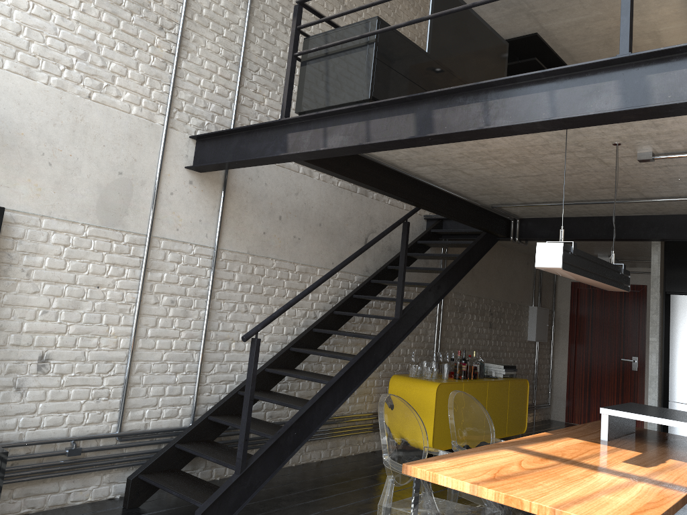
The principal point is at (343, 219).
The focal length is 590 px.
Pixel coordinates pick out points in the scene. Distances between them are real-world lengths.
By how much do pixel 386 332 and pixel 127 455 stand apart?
200 centimetres

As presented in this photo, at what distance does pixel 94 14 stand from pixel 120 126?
2.38 ft

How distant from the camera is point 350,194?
5.77 m

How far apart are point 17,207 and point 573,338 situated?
27.8ft

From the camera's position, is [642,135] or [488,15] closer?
[642,135]

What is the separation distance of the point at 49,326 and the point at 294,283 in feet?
6.81

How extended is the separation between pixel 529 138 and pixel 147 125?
8.30ft

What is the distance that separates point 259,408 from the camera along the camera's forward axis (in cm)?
482

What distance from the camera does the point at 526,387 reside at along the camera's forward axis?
7.25 m

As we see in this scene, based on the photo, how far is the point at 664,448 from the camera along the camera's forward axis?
3.58 meters

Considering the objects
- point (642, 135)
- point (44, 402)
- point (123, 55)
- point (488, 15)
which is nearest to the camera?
point (642, 135)

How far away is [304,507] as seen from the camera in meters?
4.07

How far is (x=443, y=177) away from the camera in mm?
4711

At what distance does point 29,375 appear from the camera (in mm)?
3476

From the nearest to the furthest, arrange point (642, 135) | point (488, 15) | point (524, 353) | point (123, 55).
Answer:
point (642, 135) < point (123, 55) < point (488, 15) < point (524, 353)

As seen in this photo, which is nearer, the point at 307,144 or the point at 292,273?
the point at 307,144

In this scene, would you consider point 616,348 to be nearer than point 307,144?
No

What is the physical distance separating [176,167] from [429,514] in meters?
2.84

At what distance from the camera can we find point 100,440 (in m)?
3.80

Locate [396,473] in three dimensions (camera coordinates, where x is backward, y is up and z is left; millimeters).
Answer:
(-2914, -1251, -259)

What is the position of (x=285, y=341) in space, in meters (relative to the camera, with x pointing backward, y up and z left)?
(-5.06, -1.05, 0.49)

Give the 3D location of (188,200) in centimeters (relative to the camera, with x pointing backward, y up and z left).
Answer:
(-434, 14, 113)

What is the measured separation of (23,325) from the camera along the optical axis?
3460 millimetres
